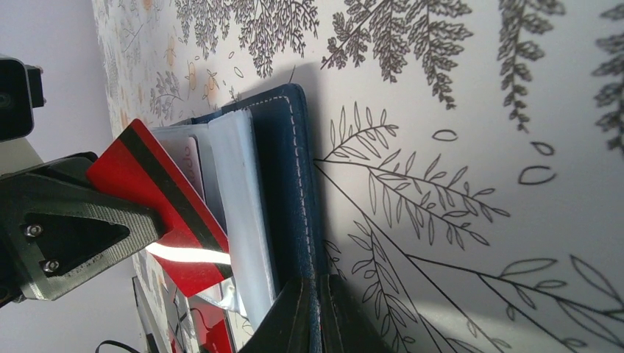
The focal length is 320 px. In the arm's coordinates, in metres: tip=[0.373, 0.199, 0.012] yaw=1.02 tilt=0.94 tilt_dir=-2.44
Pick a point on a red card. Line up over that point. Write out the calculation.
Red card: pixel (135, 173)
Where the gripper would land: (319, 291)
Offset right in the image ~ -0.103 m
Offset up in the image ~ 0.027 m
Image right, in the arm's axes = (cos(yaw), sin(yaw)) = (cos(1.02), sin(1.02)) = (0.523, 0.852)
Image up, in the arm's axes = (-sin(yaw), cos(yaw)) = (-0.852, 0.523)
Move = offset right * image right + offset up * image up = -0.103 * (0.523, 0.852) + 0.027 * (-0.852, 0.523) = (-0.077, -0.074) m
Goal = tip + move = (0.373, 0.199) + (-0.077, -0.074) = (0.296, 0.125) m
Distance to move = sqrt((-0.077)**2 + (-0.074)**2) = 0.107 m
Lined up already (within 0.02 m)? 0.107 >= 0.02, so no
